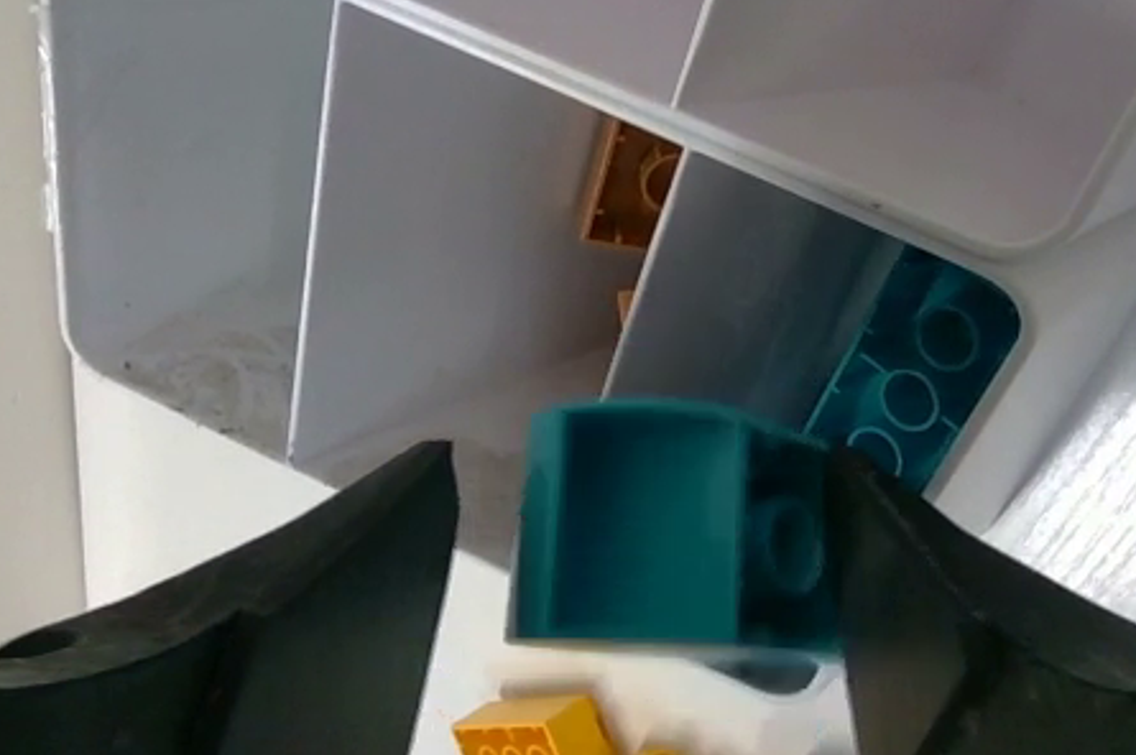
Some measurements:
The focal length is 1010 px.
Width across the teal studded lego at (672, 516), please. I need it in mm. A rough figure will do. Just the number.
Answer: 43
